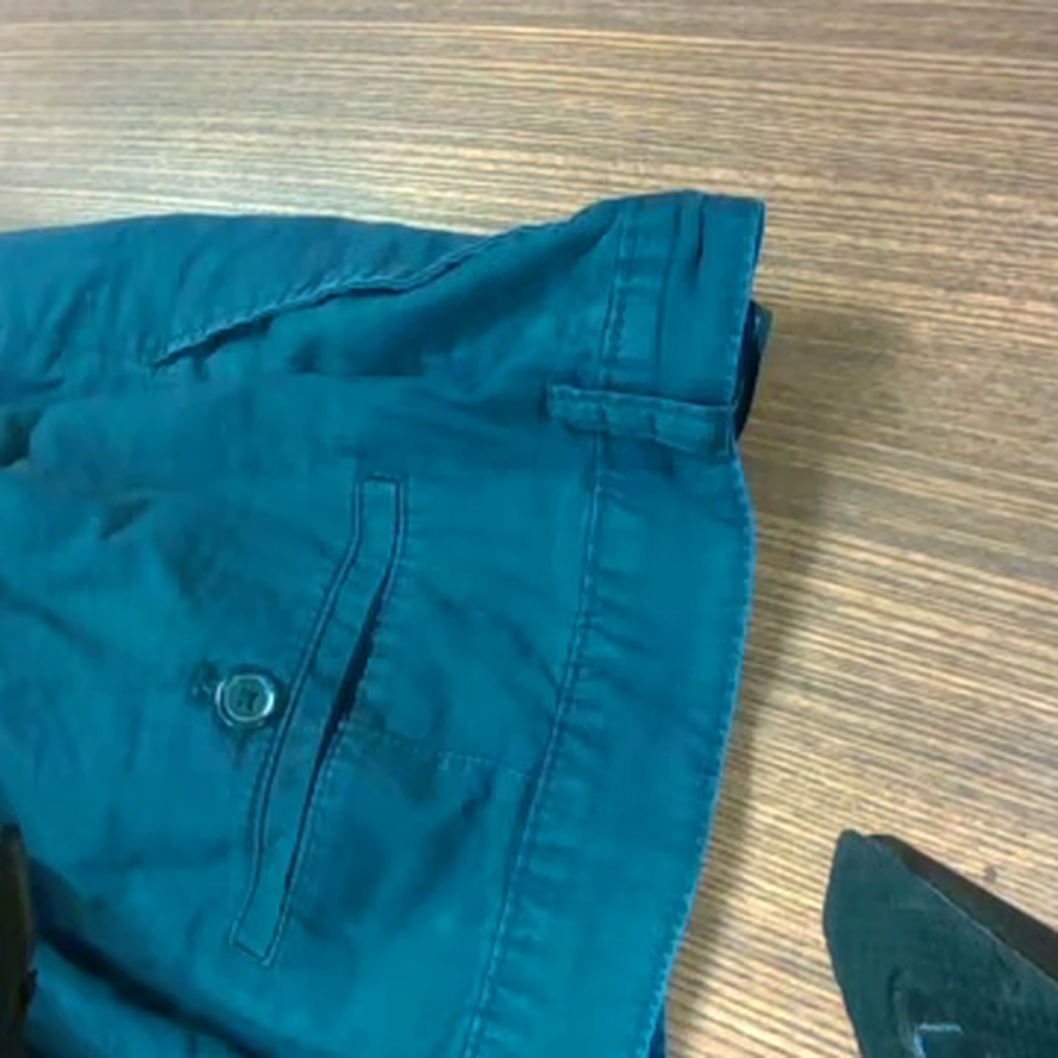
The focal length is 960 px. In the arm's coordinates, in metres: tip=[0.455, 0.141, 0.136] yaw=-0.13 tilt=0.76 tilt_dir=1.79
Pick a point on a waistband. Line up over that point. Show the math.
Waistband: pixel (677, 324)
Where the gripper would land: (633, 831)
Gap right in the image: about 0.018 m
Gap up in the image: about 0.111 m
Image right, in the arm's axes = (cos(yaw), sin(yaw)) = (cos(-0.13), sin(-0.13)) = (0.992, -0.130)
Image up, in the arm's axes = (-sin(yaw), cos(yaw)) = (0.130, 0.992)
Move = gap right * image right + gap up * image up = 0.018 * (0.992, -0.130) + 0.111 * (0.130, 0.992) = (0.032, 0.108) m
Target = tip + move = (0.455, 0.141) + (0.032, 0.108) = (0.487, 0.249) m
Distance to move = sqrt(0.032^2 + 0.108^2) = 0.113 m
Lined up before moving (within 0.02 m)? 0.113 >= 0.02, so no
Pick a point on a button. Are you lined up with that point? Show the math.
Button: pixel (242, 697)
Where the gripper would land: (633, 831)
Gap right in the image: about -0.099 m
Gap up in the image: about 0.031 m
Image right, in the arm's axes = (cos(yaw), sin(yaw)) = (cos(-0.13), sin(-0.13)) = (0.992, -0.130)
Image up, in the arm's axes = (-sin(yaw), cos(yaw)) = (0.130, 0.992)
Move = gap right * image right + gap up * image up = -0.099 * (0.992, -0.130) + 0.031 * (0.130, 0.992) = (-0.094, 0.044) m
Target = tip + move = (0.455, 0.141) + (-0.094, 0.044) = (0.361, 0.185) m
Distance to move = sqrt((-0.094)^2 + 0.044^2) = 0.104 m
Lined up (within 0.02 m)? 0.104 >= 0.02, so no
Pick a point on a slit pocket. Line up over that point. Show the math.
Slit pocket: pixel (345, 677)
Where the gripper would land: (633, 831)
Gap right in the image: about -0.071 m
Gap up in the image: about 0.037 m
Image right, in the arm's axes = (cos(yaw), sin(yaw)) = (cos(-0.13), sin(-0.13)) = (0.992, -0.130)
Image up, in the arm's axes = (-sin(yaw), cos(yaw)) = (0.130, 0.992)
Move = gap right * image right + gap up * image up = -0.071 * (0.992, -0.130) + 0.037 * (0.130, 0.992) = (-0.066, 0.046) m
Target = tip + move = (0.455, 0.141) + (-0.066, 0.046) = (0.389, 0.187) m
Distance to move = sqrt((-0.066)^2 + 0.046^2) = 0.080 m
Lined up before moving (within 0.02 m)? 0.080 >= 0.02, so no
